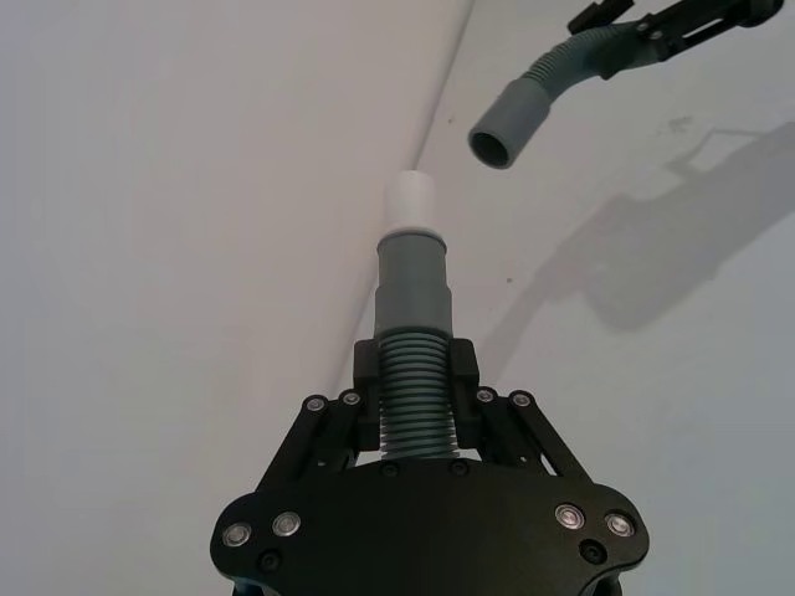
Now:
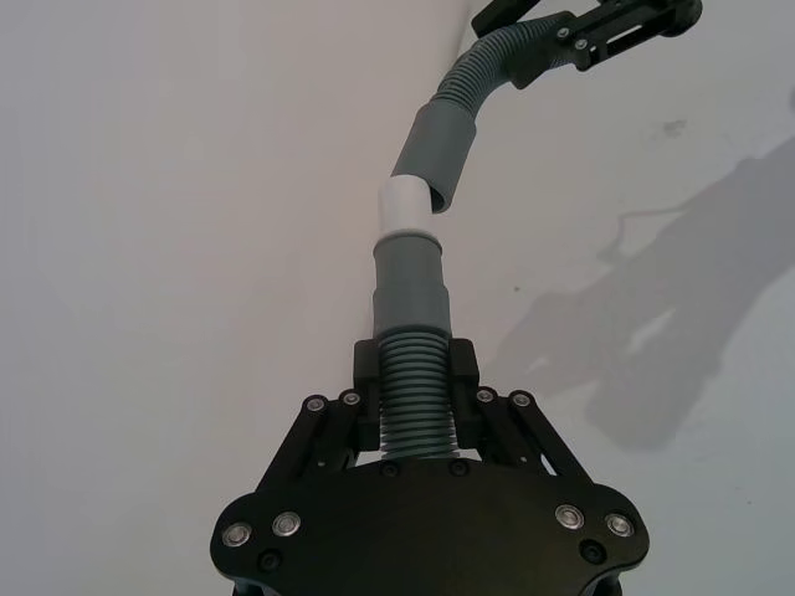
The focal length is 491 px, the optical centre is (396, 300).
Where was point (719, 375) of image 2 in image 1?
[711, 377]
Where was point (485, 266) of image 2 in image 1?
[477, 252]
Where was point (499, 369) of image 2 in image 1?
[485, 358]
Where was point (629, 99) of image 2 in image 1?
[636, 92]
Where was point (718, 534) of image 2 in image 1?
[699, 539]
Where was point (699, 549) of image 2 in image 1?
[679, 553]
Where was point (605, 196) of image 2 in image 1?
[605, 189]
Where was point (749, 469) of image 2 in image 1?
[735, 475]
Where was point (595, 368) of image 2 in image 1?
[584, 362]
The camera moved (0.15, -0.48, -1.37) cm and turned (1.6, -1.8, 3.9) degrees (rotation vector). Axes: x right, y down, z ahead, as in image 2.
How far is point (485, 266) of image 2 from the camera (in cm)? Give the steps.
Same point in image 1: (477, 252)
Lens distortion: small
Without the rotation = (477, 252) rotated by (-1.6, 1.8, -3.9) degrees = (490, 260)
Disparity in y = 260 - 266 = -6 px, too small to triangulate
Estimated depth ≈ 43.3 cm
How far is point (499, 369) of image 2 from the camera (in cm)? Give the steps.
Same point in image 1: (485, 358)
Lens distortion: small
Without the rotation = (485, 358) rotated by (-1.6, 1.8, -3.9) degrees = (506, 366)
Disparity in x = 506 - 499 = 7 px, too small to triangulate
Estimated depth ≈ 36.1 cm
